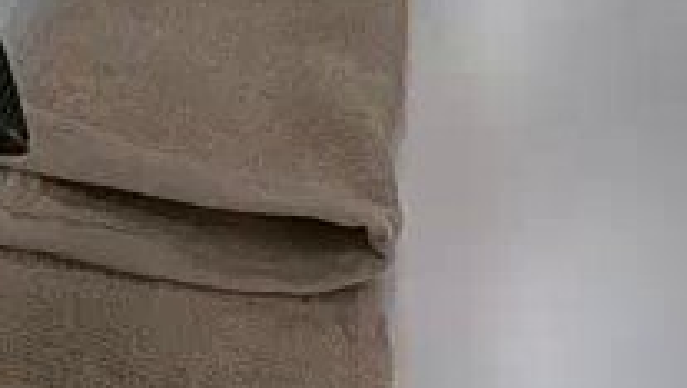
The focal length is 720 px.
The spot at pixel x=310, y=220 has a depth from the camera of 0.304 meters.
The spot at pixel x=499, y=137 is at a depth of 0.427 meters.
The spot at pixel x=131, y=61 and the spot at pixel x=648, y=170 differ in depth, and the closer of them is the spot at pixel x=131, y=61.
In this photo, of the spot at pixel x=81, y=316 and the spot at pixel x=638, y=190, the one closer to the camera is the spot at pixel x=81, y=316.
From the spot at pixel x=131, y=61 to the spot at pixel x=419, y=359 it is 0.183 meters.
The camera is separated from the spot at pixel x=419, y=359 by 0.297 meters.
